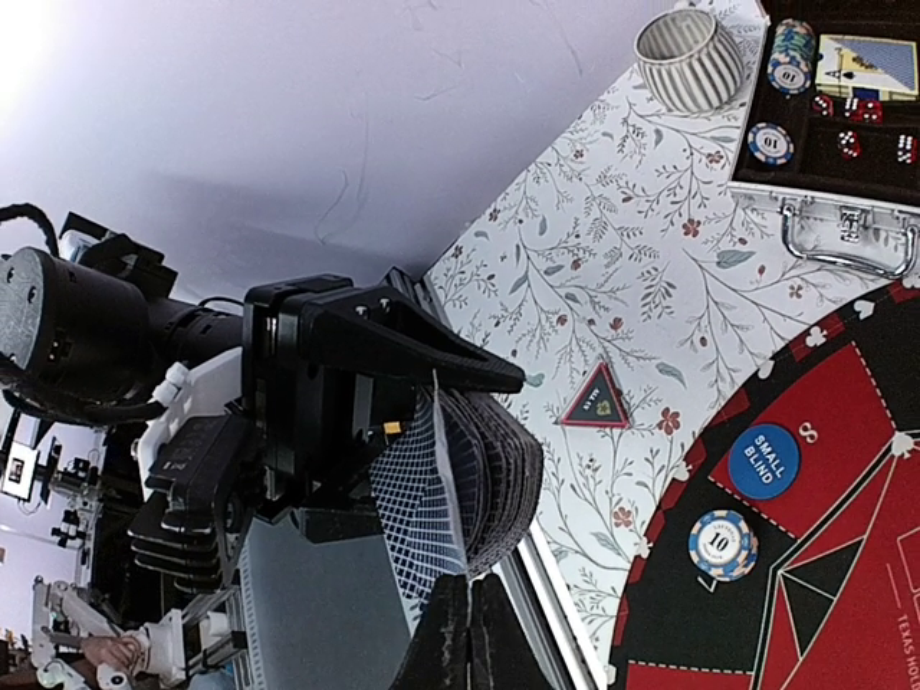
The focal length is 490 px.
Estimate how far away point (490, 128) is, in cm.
57.6
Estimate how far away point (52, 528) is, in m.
2.465
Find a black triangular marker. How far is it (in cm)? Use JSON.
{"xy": [595, 408], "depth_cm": 37.6}
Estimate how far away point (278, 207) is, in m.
0.568
